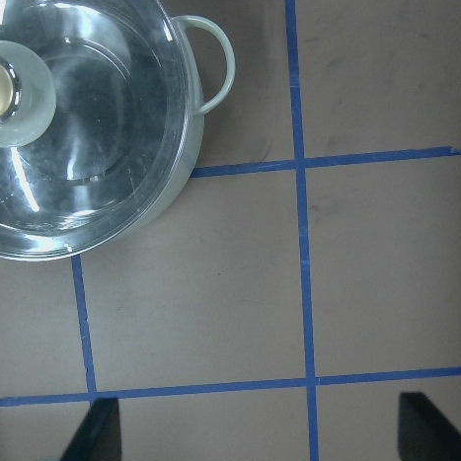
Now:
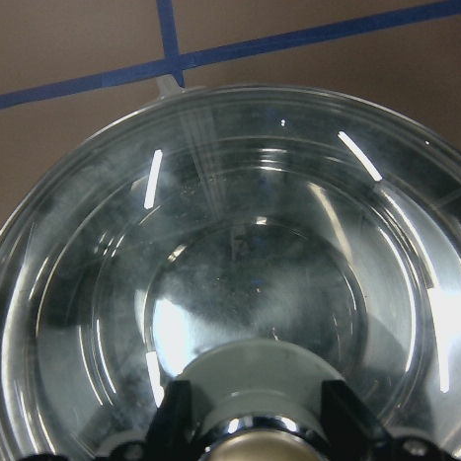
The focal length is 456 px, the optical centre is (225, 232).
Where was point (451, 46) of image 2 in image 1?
out of view
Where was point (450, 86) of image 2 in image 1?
out of view
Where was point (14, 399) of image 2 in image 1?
out of view
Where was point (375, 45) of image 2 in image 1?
out of view
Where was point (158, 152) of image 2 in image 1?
out of view
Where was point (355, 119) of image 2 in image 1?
out of view
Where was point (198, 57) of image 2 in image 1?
out of view
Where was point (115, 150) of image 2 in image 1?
out of view
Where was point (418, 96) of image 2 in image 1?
out of view
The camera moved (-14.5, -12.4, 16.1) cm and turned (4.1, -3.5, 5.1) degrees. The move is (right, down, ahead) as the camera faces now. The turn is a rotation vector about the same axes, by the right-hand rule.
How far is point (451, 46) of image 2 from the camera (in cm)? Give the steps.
Same point in image 1: out of view, so can't triangulate
Depth ≈ 29.4 cm
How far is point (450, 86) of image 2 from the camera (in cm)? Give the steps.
Same point in image 1: out of view, so can't triangulate
Depth ≈ 29.6 cm
